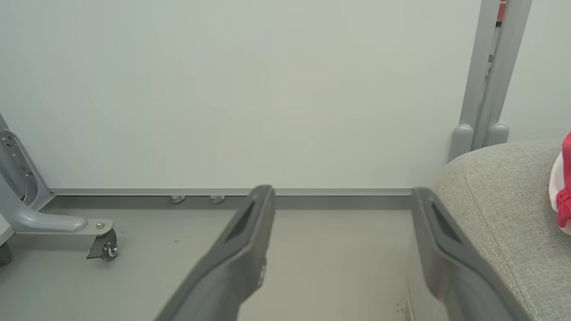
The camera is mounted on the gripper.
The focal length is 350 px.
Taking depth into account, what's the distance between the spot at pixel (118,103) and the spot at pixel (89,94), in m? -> ~0.059 metres.
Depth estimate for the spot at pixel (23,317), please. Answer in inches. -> ~26.9 inches.
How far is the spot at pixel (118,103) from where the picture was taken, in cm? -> ~73.5 centimetres.
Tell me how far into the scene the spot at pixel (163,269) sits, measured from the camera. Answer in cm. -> ~74.0 centimetres.
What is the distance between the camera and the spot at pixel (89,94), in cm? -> ~73.4 centimetres.
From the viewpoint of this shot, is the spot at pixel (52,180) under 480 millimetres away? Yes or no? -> No.
